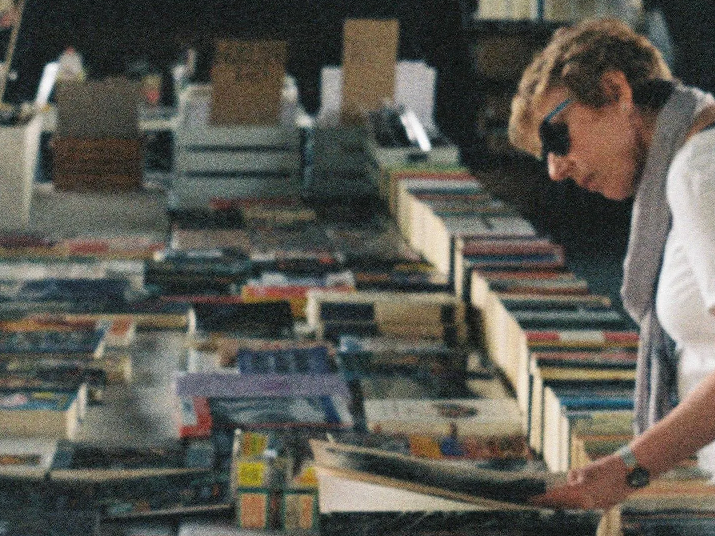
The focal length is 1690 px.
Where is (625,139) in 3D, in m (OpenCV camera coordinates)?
(0.38, -0.18, 2.48)

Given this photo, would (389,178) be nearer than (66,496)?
No

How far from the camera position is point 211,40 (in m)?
7.39

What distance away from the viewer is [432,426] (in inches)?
114

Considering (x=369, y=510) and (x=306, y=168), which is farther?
(x=306, y=168)

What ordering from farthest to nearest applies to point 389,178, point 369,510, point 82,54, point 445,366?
point 82,54
point 389,178
point 445,366
point 369,510

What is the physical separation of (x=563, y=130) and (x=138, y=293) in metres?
1.52

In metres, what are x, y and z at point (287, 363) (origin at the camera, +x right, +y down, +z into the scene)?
(-0.13, 0.18, 3.25)

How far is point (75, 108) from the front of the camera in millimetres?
4835

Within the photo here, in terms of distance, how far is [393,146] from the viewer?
4.65m

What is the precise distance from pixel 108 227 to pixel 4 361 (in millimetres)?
1402

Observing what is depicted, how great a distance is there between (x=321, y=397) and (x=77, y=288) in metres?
0.96

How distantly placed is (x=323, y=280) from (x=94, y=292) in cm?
52

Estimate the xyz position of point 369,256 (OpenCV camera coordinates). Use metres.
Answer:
(0.03, -0.03, 4.08)

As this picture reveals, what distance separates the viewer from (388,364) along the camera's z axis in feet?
10.7

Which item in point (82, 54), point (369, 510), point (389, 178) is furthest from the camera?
point (82, 54)

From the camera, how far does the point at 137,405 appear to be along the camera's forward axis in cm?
310

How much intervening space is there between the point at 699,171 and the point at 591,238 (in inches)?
265

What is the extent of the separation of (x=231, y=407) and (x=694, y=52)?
20.5ft

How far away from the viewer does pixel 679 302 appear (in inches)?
97.6

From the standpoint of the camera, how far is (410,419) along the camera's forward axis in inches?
115

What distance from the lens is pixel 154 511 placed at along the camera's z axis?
8.29 ft

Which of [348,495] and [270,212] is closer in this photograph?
[348,495]
